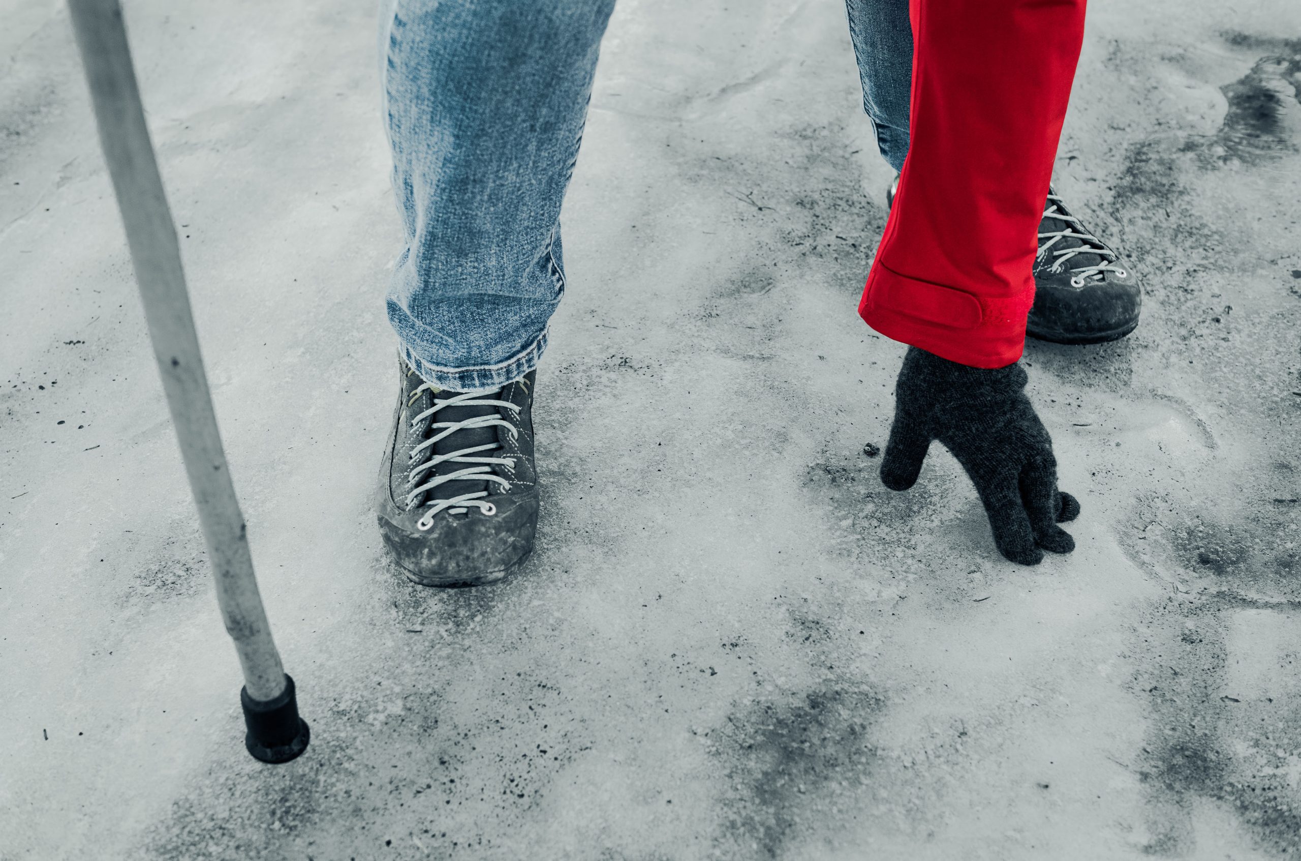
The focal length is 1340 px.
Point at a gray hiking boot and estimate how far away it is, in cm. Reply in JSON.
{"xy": [459, 481], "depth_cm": 91.8}
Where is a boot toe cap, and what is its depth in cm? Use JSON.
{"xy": [463, 542], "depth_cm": 88.8}
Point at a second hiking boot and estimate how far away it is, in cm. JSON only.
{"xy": [1076, 281], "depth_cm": 108.3}
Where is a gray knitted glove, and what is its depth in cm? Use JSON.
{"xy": [983, 448], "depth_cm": 89.1}
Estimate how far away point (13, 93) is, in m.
1.33
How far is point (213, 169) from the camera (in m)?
1.25
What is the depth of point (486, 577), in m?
0.90
